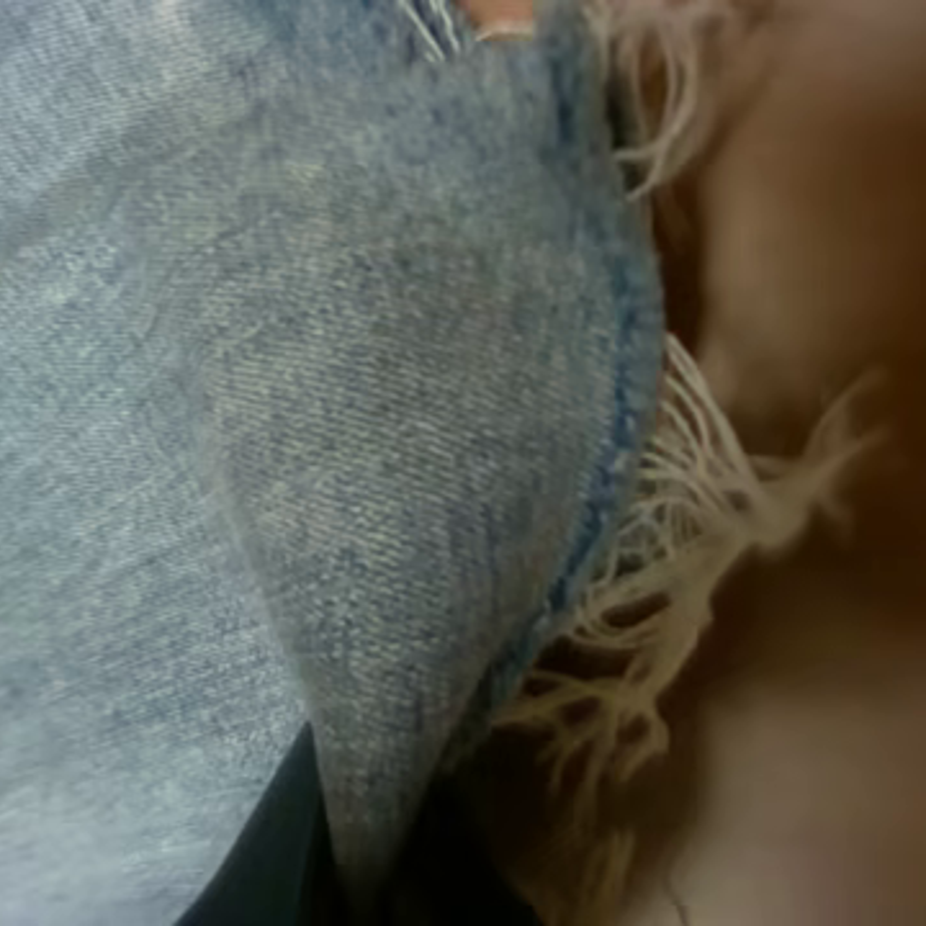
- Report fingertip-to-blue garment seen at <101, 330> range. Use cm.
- 7.4 centimeters
